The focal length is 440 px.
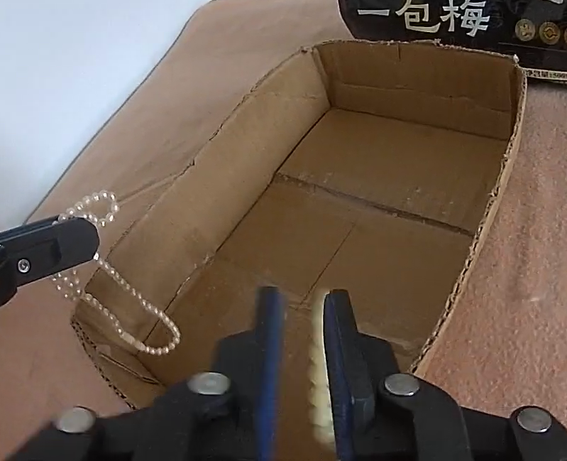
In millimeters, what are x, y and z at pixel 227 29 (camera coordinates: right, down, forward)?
(-74, -258, 519)

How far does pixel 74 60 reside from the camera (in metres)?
0.443

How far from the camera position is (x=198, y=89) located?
1.481ft

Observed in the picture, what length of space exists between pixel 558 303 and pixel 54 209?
446 millimetres

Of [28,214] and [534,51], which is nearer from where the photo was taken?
[534,51]

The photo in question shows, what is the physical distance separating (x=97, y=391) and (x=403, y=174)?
251mm

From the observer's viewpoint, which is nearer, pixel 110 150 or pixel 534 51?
pixel 534 51

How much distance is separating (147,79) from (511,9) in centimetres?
43.0

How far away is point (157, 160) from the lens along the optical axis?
0.394 meters

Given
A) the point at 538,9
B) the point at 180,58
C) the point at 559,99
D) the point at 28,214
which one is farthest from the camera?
the point at 180,58

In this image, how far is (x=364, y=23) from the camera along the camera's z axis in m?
0.333

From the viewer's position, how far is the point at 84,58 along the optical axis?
452 mm

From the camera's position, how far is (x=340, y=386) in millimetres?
80

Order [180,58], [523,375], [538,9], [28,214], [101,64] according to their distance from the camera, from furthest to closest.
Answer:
[180,58]
[101,64]
[28,214]
[538,9]
[523,375]

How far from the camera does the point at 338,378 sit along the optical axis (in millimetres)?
83

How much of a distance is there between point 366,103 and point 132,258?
0.666 ft

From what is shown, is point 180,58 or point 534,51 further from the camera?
point 180,58

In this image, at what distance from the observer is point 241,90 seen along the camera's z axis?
419 millimetres

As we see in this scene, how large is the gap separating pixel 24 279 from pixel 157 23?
19.27 inches

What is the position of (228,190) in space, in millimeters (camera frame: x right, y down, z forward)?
(-37, -27, 292)

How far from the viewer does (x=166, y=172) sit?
37.6cm

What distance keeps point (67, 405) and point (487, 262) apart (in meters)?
0.287

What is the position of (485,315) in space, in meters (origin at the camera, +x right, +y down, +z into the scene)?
(0.103, 0.046, 0.206)
